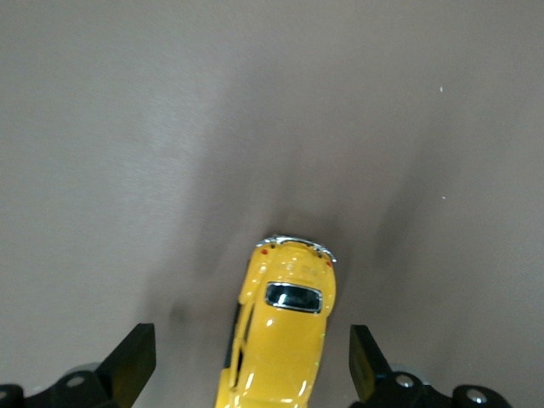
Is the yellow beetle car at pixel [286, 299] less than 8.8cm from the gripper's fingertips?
yes
